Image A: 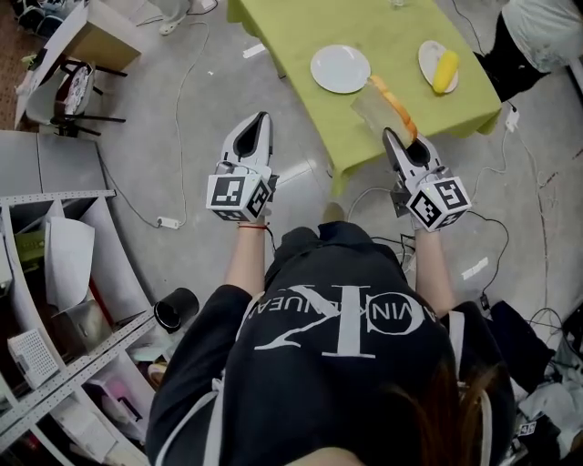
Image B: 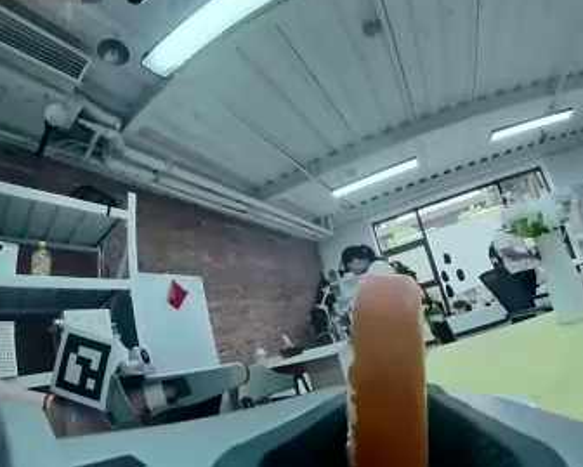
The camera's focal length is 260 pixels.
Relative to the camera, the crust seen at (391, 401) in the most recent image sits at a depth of 0.07 m.
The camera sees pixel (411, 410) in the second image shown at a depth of 0.07 m.
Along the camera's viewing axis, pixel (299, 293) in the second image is 4.26 m out.
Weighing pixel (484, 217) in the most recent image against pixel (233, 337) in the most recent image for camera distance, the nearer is pixel (233, 337) in the most recent image.
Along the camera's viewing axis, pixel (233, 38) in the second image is 1.60 m out.
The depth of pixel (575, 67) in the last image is 1.61 m.
